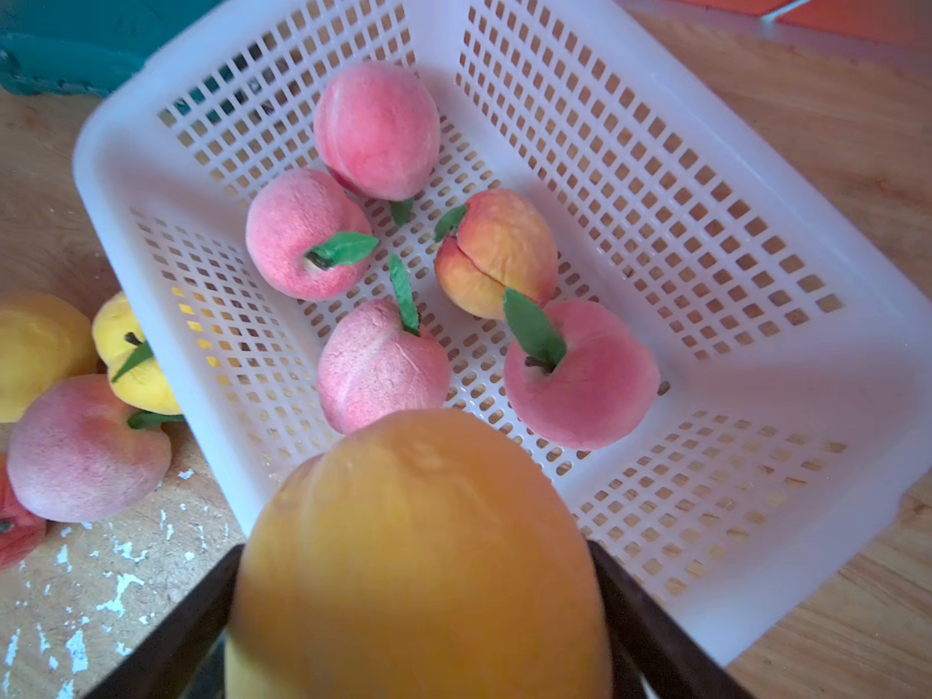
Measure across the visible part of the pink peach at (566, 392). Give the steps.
Physical size: about 6.6 cm
Edge pixels: (532, 429), (628, 328)
Size in pixels = sqrt((628 - 532)^2 + (429 - 328)^2) = 139 px
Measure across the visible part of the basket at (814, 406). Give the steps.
Physical size: about 35.8 cm
Edge pixels: (183, 33), (791, 607)
Size in pixels = sqrt((791 - 183)^2 + (607 - 33)^2) = 836 px
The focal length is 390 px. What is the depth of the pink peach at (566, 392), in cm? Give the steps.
Depth = focal length * physical size / size in pixels = 390 * 6.6 / 139 = 18.5 cm
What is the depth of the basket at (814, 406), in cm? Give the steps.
Depth = focal length * physical size / size in pixels = 390 * 35.8 / 836 = 16.7 cm
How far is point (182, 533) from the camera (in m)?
0.270
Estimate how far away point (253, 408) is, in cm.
18.9
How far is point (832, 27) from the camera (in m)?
0.299
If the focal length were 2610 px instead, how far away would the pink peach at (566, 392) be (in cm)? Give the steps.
Depth = focal length * physical size / size in pixels = 2610 * 6.6 / 139 = 123.9 cm
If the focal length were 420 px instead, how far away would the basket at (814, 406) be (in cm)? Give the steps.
Depth = focal length * physical size / size in pixels = 420 * 35.8 / 836 = 18.0 cm
